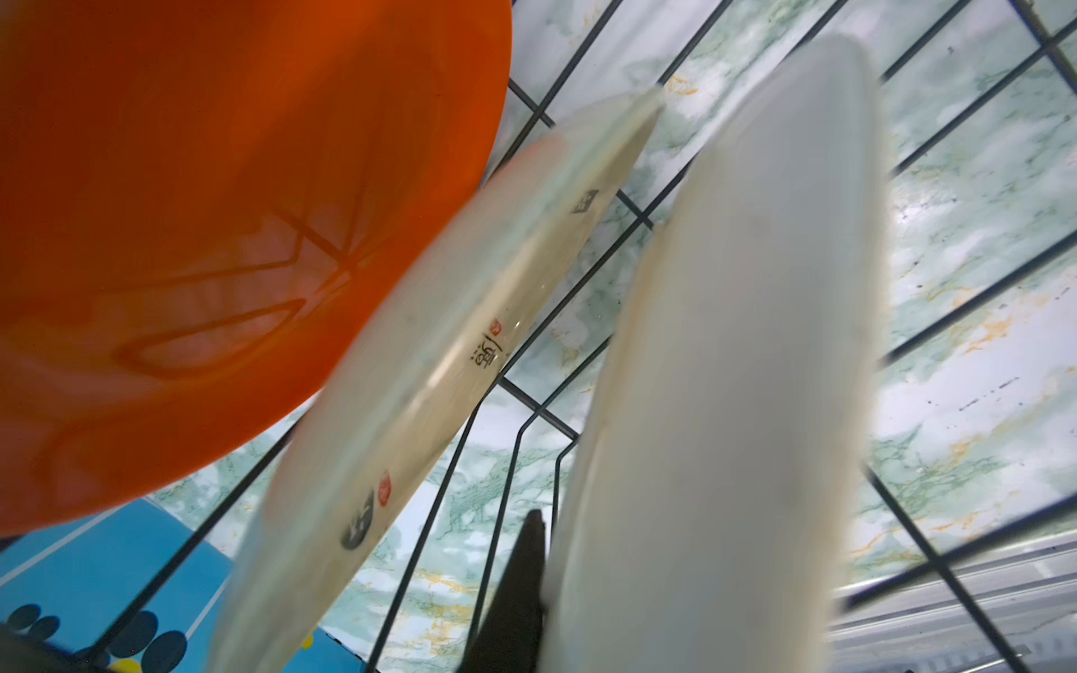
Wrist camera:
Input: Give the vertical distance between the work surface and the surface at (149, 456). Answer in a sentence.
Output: Its height is 115 mm.
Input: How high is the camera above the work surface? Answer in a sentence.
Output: It's 171 mm up.
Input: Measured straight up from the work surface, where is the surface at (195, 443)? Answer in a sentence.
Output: Its height is 107 mm.
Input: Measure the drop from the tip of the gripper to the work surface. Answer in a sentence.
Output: The drop is 109 mm.
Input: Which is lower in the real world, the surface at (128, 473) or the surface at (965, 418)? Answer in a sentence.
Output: It's the surface at (965, 418).
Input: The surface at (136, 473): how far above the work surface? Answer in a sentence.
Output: It's 118 mm up.
